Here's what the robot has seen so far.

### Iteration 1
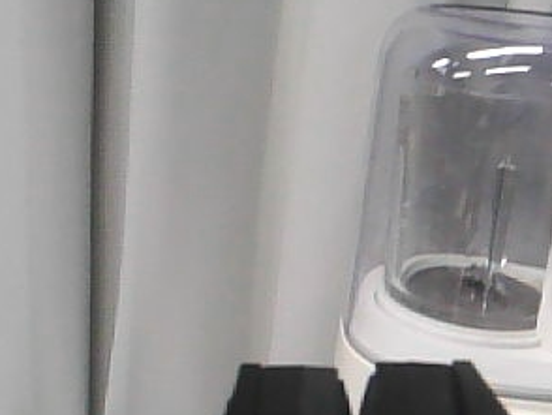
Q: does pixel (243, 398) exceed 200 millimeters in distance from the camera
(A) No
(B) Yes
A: A

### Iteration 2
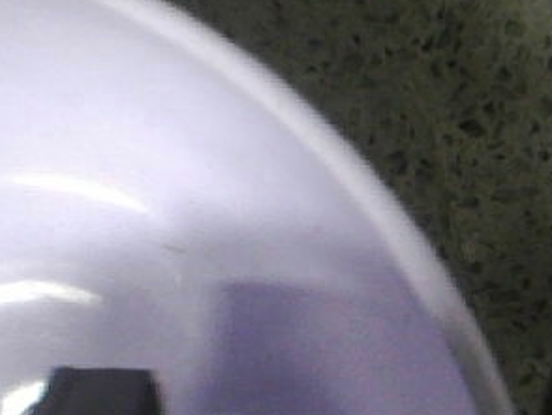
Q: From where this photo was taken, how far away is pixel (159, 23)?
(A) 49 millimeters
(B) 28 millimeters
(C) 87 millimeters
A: C

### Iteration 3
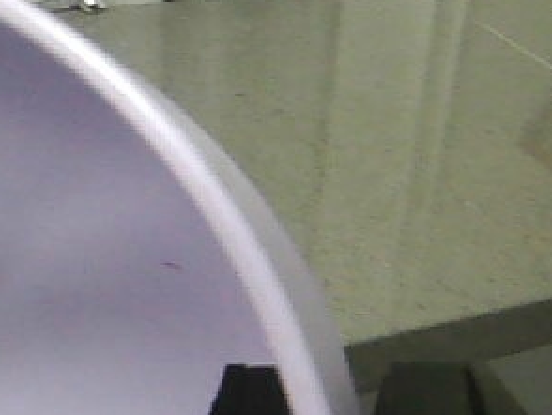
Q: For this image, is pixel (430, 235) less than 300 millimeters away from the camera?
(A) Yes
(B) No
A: B
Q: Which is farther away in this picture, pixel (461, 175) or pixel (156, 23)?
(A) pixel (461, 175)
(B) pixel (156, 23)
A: B
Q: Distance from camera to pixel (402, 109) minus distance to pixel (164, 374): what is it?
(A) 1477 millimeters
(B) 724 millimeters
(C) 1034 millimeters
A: B

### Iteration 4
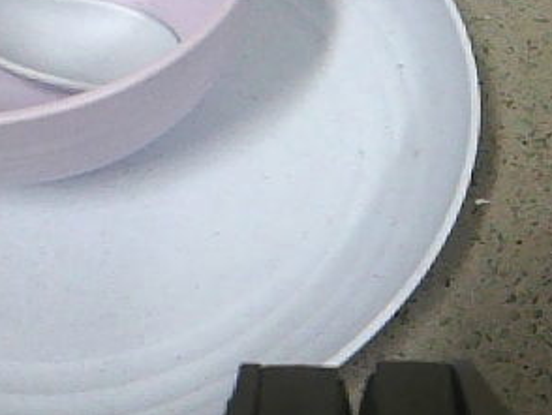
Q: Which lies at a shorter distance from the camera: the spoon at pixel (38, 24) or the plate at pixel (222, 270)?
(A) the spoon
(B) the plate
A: B
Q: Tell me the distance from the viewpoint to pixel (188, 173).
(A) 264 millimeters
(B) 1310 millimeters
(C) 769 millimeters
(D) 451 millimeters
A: A

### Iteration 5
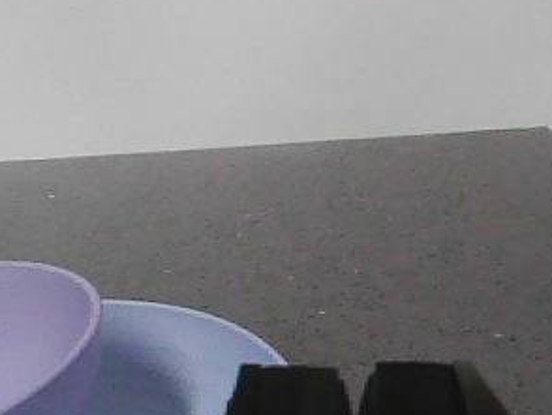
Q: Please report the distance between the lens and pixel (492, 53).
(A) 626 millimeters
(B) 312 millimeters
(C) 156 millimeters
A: A
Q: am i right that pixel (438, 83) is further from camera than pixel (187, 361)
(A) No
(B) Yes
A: B
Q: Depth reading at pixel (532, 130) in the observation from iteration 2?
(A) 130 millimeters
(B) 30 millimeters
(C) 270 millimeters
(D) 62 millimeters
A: A
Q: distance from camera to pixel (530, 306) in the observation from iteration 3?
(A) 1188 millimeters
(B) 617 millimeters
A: B
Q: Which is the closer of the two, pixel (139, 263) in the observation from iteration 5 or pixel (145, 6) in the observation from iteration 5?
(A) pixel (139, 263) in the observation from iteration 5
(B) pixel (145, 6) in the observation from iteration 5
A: A
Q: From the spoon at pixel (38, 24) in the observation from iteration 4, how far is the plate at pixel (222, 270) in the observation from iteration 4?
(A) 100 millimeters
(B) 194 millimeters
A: A
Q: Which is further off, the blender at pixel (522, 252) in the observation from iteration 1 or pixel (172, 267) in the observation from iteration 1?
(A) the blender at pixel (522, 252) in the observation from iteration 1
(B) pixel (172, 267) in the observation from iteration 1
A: B
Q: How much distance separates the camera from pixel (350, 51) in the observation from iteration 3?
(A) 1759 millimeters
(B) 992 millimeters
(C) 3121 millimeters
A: B
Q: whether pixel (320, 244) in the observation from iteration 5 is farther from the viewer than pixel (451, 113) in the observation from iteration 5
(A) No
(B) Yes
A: A
